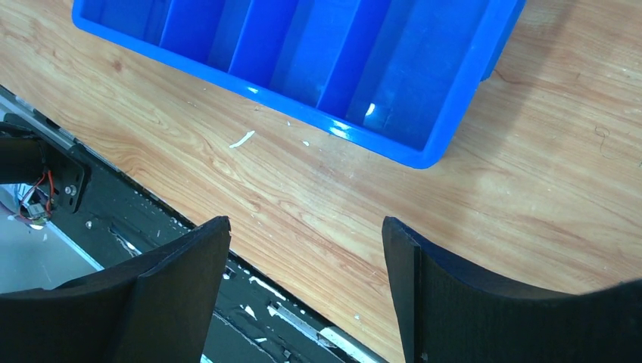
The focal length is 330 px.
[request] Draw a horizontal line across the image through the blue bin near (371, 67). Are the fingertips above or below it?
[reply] below
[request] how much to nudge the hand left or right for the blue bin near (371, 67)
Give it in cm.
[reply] right 5.0 centimetres
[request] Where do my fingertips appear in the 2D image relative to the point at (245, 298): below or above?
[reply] above
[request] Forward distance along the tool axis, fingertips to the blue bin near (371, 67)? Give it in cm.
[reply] 16.6 centimetres
